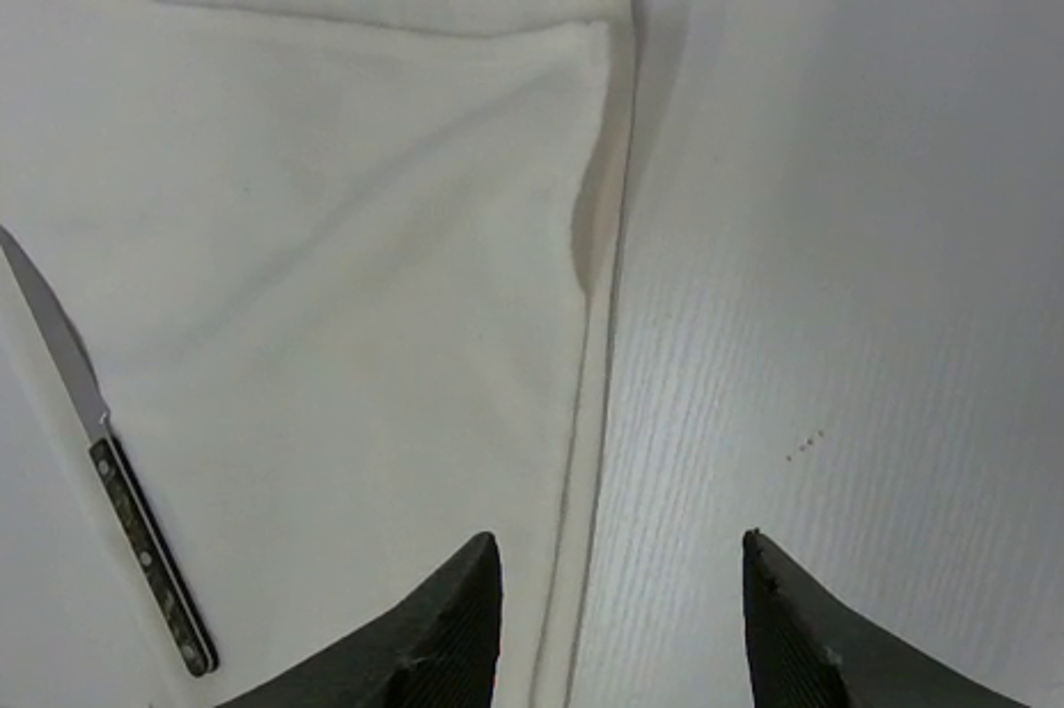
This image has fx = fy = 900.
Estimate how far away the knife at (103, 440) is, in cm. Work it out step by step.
Physical span ≈ 22.2 cm
Opposite edges: (16, 238), (204, 674)
Apparent span = √((204 - 16)² + (674 - 238)²) = 475 px
Distance from the camera = focal length · physical span / apparent span = 900 · 22.2 / 475 = 42.1 cm
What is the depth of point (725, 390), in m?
0.272
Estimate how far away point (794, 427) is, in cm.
26.4
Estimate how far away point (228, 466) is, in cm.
37.3
